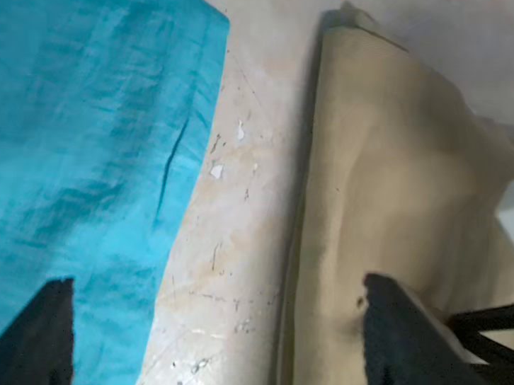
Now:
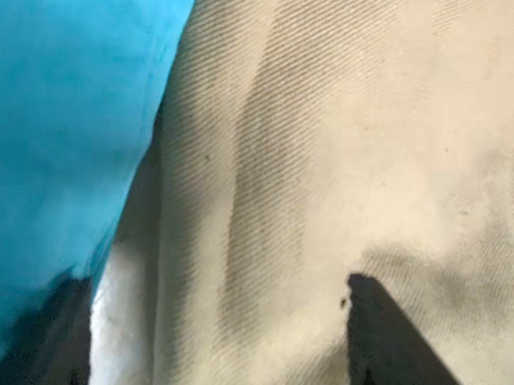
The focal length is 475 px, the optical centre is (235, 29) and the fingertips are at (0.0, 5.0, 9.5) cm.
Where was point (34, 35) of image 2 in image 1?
[95, 266]
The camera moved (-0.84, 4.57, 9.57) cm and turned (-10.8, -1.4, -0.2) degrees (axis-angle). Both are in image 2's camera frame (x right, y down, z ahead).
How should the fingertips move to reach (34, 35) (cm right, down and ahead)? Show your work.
Same point in image 1: (95, 266)
Lens distortion: small, but non-square pixels can throw off triangulation
Estimated depth ≈ 9.3 cm
Right of the camera = (x - centre x) * depth / focal length = (34 - 235) * 9.3 / 475 = -3.9 cm
Down from the camera = (y - centre y) * depth / focal length = (35 - 29) * 9.3 / 475 = 0.1 cm
Offset = (right, down, depth) - fingertips = (-3.9, 0.1, 9.3) - (0.0, 5.0, 9.5) = (-3.9, -4.9, -0.2) cm
Between the fingers? no
